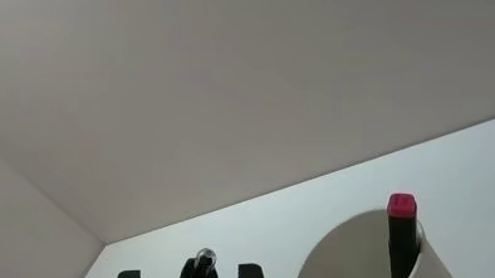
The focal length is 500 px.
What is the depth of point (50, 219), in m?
0.946
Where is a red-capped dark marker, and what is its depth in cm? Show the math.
Pixel: (398, 242)
Edge pixels: (388, 245), (419, 242)
Size in the image = √((419 − 388)² + (245 − 242)²) = 31 px
True size ≈ 1.5 cm
Depth = focal length × true size ÷ size in the image = 500 × 1.5 ÷ 31 = 24.2 cm
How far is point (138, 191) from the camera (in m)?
0.826
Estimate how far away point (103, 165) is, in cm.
82.1
